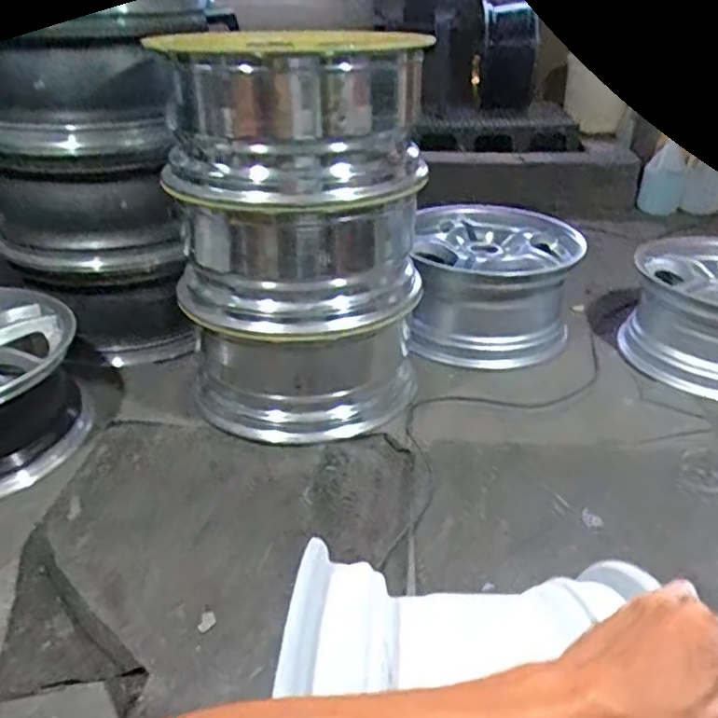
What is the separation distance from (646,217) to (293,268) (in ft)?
5.646

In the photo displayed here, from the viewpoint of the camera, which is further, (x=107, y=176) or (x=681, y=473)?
(x=107, y=176)

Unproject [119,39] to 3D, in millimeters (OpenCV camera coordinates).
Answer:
(-449, -600, 1259)

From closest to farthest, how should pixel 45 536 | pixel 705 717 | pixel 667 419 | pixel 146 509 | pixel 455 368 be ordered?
1. pixel 705 717
2. pixel 45 536
3. pixel 146 509
4. pixel 667 419
5. pixel 455 368

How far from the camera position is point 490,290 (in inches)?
58.95

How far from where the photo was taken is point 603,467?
3.857 feet

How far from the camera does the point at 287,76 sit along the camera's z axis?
3.371 feet

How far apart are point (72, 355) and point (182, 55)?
745 millimetres

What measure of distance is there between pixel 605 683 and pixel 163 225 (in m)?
1.395

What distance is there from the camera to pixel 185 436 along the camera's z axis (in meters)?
1.287

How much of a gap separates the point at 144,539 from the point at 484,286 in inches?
34.28

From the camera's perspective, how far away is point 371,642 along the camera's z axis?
0.383 metres

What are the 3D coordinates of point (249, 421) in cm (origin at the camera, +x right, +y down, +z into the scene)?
(-21.6, 12.2, 132.1)

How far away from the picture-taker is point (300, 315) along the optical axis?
3.879ft

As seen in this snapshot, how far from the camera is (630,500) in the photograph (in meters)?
1.112

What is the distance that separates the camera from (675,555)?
1013 mm

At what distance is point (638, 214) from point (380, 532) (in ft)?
6.101

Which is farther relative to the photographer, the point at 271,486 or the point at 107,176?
the point at 107,176

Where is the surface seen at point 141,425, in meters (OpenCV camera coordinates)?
(-0.423, 0.130, 1.302)

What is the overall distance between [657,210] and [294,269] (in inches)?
68.17

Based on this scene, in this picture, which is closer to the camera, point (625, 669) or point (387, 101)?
point (625, 669)

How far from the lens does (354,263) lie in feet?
3.880

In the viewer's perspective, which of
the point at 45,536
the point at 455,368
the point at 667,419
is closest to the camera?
the point at 45,536
